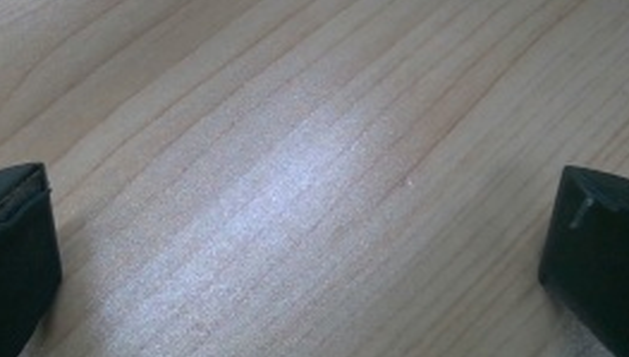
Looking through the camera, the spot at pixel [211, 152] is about 10.8 centimeters away.
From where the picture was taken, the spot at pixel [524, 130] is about 11.8 centimeters away.
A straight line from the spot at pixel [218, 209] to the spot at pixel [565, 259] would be 6.2 centimeters long.
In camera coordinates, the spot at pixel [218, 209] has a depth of 10.3 centimeters.
